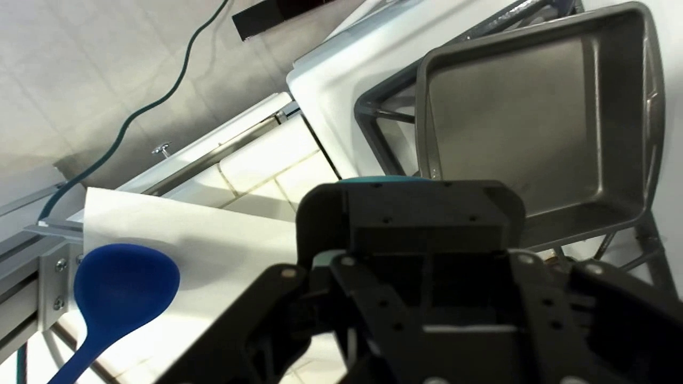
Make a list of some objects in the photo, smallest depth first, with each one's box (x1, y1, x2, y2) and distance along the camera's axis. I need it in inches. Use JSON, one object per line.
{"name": "blue spoon", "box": [49, 244, 180, 384], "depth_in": 14.2}
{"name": "white paper sheet", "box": [84, 188, 343, 378], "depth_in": 15.6}
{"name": "gray metal baking pan", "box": [416, 3, 665, 250], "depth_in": 16.7}

